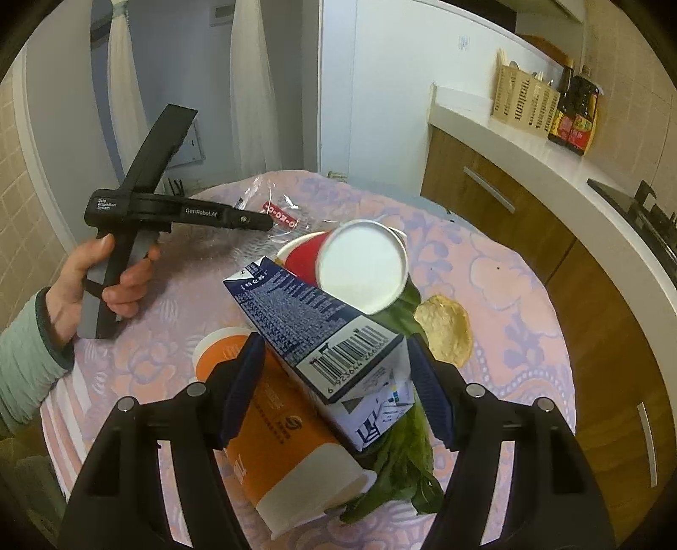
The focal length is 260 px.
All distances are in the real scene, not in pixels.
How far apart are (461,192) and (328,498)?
0.52m

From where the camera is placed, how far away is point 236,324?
20.5cm

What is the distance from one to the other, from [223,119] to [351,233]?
6.175 ft

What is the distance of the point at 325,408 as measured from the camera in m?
0.08

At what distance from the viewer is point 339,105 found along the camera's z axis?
417 mm

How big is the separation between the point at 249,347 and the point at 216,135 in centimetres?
194.6

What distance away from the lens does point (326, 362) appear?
9.1 centimetres

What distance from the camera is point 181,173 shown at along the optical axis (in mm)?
1667

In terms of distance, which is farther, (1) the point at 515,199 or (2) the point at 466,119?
(2) the point at 466,119

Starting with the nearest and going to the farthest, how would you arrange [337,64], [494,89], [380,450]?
[380,450] < [337,64] < [494,89]

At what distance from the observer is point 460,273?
0.24 metres

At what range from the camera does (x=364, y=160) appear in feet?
1.71

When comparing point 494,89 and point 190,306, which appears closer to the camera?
point 190,306

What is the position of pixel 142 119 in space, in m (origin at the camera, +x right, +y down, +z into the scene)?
(-0.636, -0.506, 0.551)

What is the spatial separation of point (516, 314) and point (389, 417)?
0.18m

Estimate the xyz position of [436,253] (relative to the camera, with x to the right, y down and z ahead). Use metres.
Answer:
(0.105, -0.023, 0.261)

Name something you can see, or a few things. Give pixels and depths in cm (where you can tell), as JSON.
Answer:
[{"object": "orange-and-white cup", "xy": [271, 436], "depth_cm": 8.4}, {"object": "wrapper", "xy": [271, 212]}, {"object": "desk", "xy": [521, 305], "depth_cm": 21.2}, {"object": "paper cup", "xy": [360, 267], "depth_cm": 13.1}, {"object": "pale round peel", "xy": [447, 334], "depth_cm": 15.6}, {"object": "milk carton", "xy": [313, 326], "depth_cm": 10.8}]

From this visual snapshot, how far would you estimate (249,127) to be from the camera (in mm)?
683
